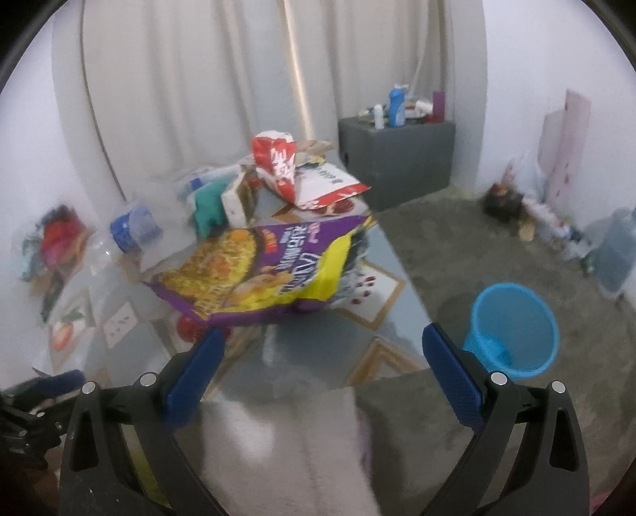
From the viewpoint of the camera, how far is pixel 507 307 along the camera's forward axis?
53.2 cm

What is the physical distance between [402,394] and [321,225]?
538 millimetres

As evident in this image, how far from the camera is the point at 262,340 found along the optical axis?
0.644 feet

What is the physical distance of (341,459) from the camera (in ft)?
0.509

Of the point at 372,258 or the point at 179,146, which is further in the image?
the point at 179,146

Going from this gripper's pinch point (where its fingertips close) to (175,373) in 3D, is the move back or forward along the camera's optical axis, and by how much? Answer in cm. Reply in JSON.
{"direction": "back", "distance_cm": 6.5}

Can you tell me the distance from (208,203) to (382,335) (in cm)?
26.7

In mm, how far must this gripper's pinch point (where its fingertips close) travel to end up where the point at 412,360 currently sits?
92

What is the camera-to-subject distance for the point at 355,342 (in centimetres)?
18.9

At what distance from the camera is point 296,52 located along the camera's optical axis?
2.577 feet

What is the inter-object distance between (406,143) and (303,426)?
108.6 cm

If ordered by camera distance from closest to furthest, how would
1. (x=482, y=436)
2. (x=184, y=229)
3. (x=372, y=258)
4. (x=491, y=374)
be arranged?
(x=482, y=436) < (x=491, y=374) < (x=372, y=258) < (x=184, y=229)

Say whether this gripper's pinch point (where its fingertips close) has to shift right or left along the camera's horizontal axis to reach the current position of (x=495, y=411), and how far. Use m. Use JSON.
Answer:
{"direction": "right", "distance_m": 0.048}

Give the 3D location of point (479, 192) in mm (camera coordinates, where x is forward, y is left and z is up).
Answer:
(1155, -900, 394)

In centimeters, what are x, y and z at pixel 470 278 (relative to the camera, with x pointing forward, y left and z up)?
(79.4, -55.2, -6.6)

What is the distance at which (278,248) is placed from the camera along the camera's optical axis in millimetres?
265

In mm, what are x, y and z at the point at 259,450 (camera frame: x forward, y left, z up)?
(161, 57, -169)

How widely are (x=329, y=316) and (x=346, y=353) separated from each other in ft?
0.123

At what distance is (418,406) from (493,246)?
2.510 ft

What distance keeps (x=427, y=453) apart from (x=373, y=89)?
1.503 meters

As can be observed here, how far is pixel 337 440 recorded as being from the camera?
0.168 m

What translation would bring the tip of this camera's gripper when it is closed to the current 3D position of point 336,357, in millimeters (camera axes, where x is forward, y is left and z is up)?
(52, -9, -41)

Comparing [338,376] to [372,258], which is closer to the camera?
[338,376]

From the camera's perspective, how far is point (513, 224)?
3.167 feet

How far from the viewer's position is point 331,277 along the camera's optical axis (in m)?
0.148

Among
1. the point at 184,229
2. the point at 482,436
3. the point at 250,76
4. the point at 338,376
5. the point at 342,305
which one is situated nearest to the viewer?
the point at 482,436
